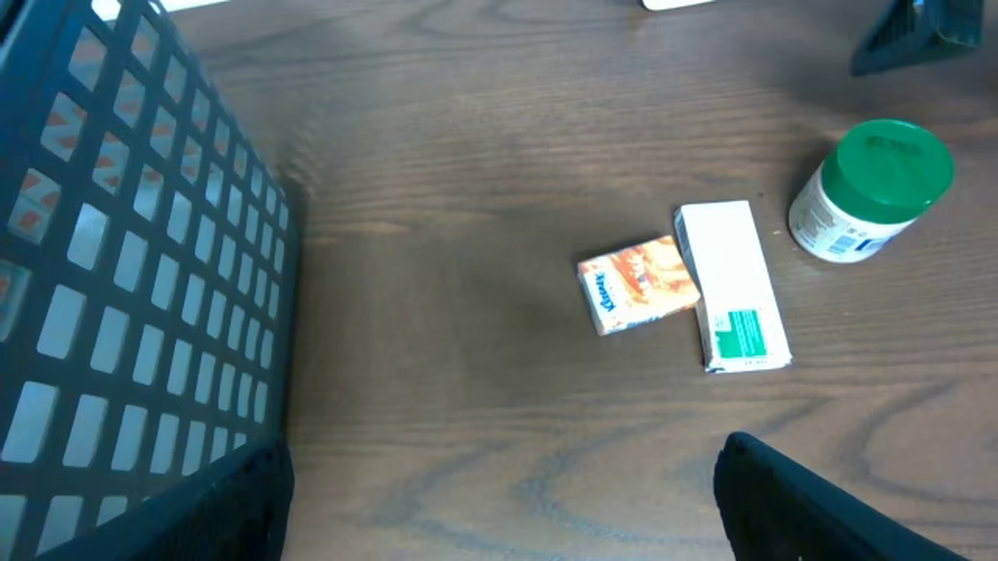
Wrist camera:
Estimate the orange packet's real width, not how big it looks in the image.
7.2 centimetres
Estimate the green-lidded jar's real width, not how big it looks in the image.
6.3 centimetres
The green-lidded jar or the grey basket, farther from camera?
the green-lidded jar
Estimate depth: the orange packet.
36.2 centimetres
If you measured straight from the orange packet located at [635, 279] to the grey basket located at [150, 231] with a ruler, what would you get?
29.1 centimetres
